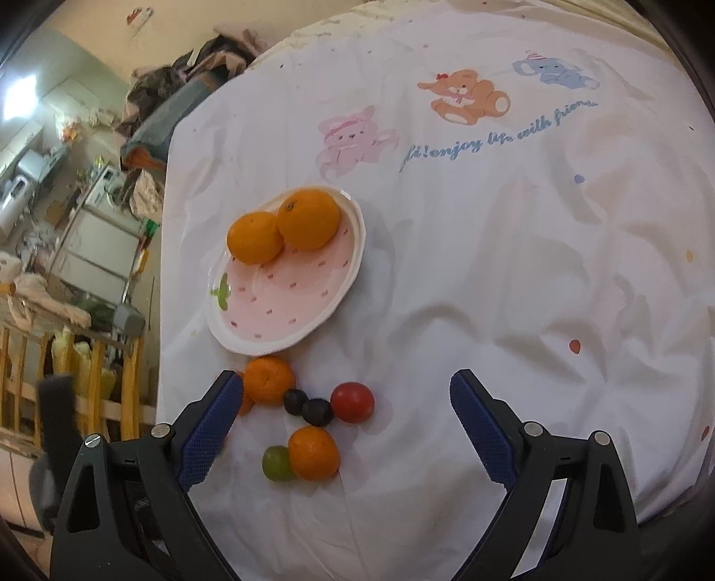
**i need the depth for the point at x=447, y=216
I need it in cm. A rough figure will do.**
Approximately 21 cm.

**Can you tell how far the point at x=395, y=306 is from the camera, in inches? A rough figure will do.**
Approximately 8 in.

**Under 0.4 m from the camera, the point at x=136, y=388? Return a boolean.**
False

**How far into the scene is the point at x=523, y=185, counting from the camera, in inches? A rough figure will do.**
Approximately 7 in.

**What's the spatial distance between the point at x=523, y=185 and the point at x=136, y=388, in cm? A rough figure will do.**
Approximately 160 cm.

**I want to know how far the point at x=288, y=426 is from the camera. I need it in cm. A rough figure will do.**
Approximately 21 cm.

